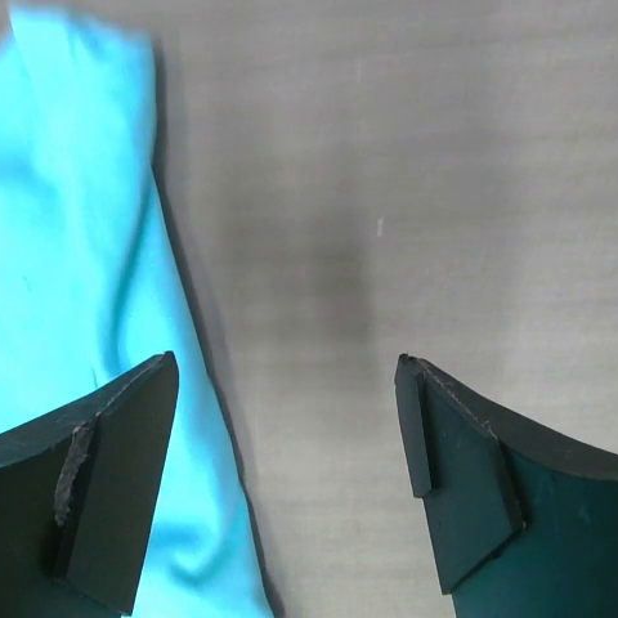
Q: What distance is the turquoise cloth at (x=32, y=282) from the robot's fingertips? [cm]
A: 14.0
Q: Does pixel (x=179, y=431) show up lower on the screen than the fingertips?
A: yes
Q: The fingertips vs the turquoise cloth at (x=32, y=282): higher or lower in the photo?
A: lower
